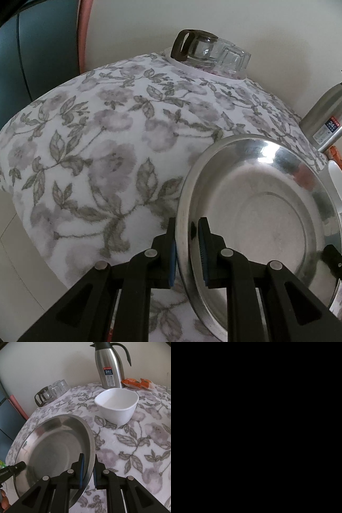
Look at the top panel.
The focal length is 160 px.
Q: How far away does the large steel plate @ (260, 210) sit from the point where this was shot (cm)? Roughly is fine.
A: 16 centimeters.
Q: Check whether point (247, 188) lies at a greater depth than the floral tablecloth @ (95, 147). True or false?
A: False.
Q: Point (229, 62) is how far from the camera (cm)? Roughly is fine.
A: 35 centimeters.
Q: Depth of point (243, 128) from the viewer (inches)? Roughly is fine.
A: 11 inches.
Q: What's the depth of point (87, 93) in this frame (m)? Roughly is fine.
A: 0.26 meters.
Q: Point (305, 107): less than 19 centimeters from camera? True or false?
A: False.
